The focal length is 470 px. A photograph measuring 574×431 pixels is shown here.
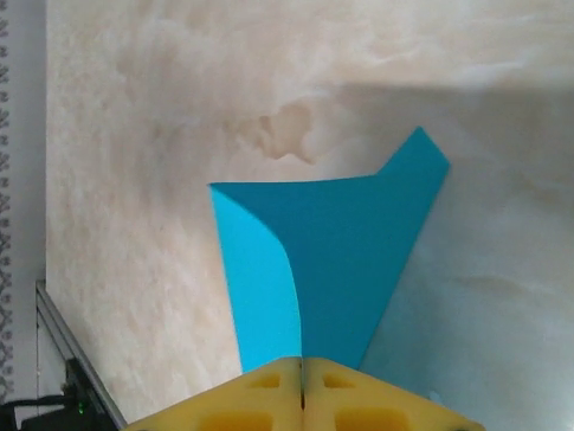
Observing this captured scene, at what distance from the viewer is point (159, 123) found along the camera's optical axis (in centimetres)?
32.9

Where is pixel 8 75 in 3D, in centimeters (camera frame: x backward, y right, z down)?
(-63.1, -37.7, -19.1)

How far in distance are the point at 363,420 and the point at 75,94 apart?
51.1 cm

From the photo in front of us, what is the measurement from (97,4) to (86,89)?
0.082 meters

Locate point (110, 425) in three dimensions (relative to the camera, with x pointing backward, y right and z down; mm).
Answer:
(-451, -169, 202)

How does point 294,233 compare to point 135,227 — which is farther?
point 135,227

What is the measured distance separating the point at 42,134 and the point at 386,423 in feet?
2.361

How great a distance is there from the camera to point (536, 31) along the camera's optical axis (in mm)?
125

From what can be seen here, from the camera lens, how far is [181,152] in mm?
303

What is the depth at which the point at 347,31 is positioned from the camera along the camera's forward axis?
0.596 feet

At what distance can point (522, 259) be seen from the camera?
0.436ft

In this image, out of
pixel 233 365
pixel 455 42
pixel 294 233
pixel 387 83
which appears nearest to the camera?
pixel 294 233

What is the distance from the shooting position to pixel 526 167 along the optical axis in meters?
0.130

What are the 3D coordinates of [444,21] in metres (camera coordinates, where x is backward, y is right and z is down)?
(-0.148, 0.051, -0.063)

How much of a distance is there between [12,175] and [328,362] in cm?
70.5

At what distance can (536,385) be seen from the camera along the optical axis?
13.2 centimetres

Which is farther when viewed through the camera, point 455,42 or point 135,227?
point 135,227

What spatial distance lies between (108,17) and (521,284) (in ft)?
1.306

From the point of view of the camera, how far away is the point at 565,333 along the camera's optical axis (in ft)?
0.410

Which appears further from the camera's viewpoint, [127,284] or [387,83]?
[127,284]

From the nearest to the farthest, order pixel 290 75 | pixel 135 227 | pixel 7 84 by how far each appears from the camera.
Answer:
pixel 290 75, pixel 135 227, pixel 7 84

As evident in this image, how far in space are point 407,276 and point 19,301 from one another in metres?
0.714

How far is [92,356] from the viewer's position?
0.494 metres
